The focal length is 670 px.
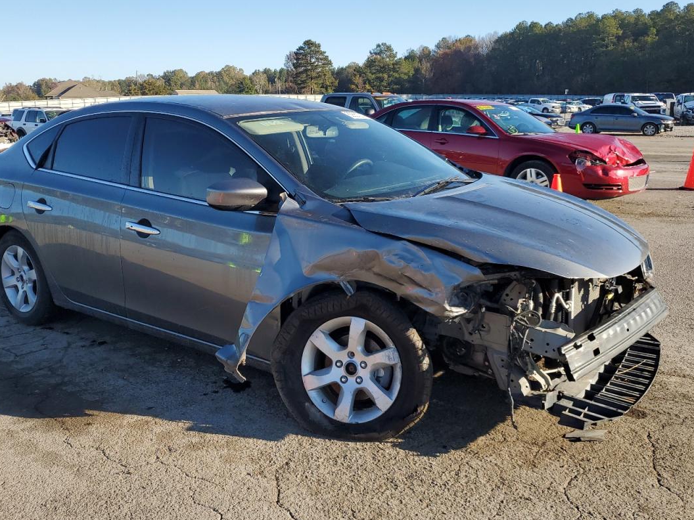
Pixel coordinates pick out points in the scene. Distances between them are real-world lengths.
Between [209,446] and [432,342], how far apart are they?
4.20 feet

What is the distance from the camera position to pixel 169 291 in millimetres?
4062

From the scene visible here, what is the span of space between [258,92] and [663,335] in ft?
255

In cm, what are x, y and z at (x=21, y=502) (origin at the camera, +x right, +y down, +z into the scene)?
(-149, 111, 301)

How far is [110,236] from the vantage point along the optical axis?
14.2ft

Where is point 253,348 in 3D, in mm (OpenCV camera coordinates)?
(-534, 506, 3774)

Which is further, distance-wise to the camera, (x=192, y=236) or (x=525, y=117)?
(x=525, y=117)

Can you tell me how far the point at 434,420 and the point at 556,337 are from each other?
37.9 inches

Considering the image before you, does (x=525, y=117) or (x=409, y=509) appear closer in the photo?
(x=409, y=509)

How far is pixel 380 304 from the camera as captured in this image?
3.27 m

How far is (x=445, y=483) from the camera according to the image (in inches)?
123

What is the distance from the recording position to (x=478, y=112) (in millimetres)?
10675

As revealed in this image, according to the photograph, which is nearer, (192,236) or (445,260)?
(445,260)

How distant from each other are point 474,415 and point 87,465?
2.07m

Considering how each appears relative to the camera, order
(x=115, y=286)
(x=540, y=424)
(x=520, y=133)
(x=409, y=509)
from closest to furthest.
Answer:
1. (x=409, y=509)
2. (x=540, y=424)
3. (x=115, y=286)
4. (x=520, y=133)

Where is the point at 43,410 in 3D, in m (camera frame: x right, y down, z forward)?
(-1.81, 0.89, 3.90)

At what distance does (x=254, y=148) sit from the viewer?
3879mm

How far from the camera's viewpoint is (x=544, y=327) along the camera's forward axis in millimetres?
3097

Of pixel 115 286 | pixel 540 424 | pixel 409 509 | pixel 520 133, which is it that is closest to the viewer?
pixel 409 509

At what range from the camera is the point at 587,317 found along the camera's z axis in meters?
3.67

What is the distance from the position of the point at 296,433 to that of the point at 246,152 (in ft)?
5.34

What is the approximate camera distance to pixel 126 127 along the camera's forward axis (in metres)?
4.50

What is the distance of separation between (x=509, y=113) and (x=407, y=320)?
28.2 ft
